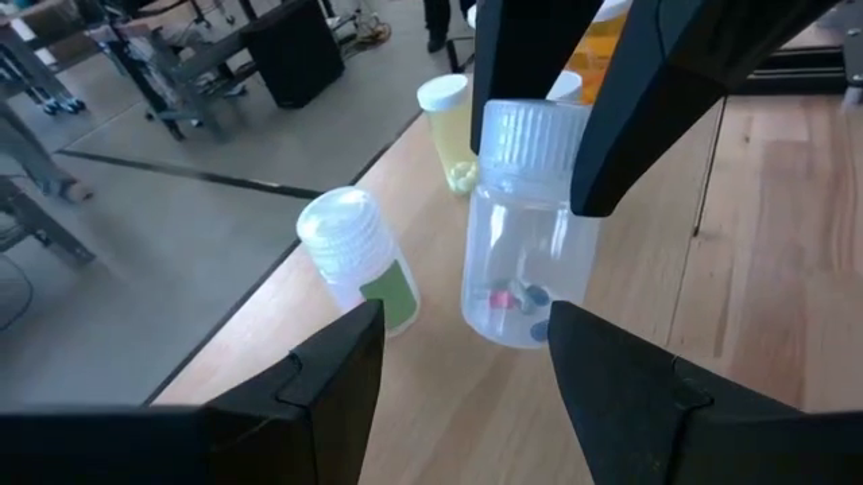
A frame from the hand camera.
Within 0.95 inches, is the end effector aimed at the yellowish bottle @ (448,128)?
nope
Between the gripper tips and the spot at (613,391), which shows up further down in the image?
the spot at (613,391)
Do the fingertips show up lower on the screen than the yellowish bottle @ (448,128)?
yep
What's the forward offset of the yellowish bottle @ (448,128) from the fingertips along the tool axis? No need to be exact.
5 inches
